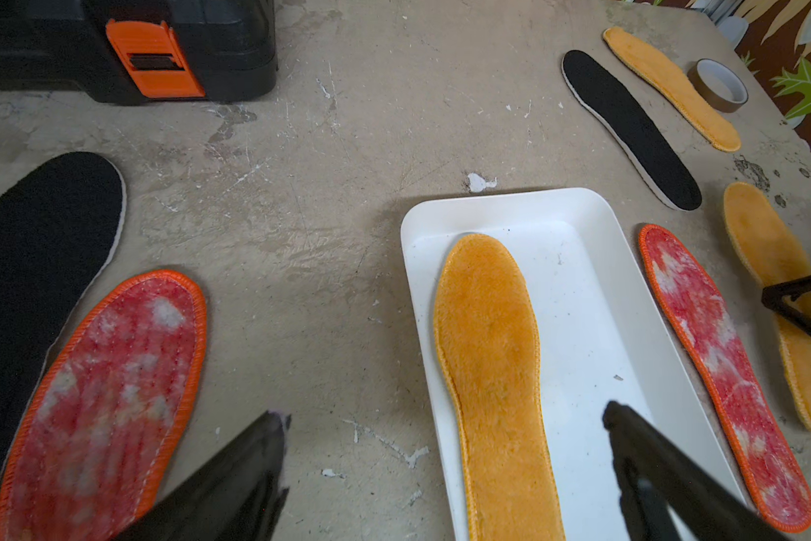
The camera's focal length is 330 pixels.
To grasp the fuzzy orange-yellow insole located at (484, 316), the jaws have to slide right.
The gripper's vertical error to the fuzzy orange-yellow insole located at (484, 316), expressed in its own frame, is 7.1 cm down.
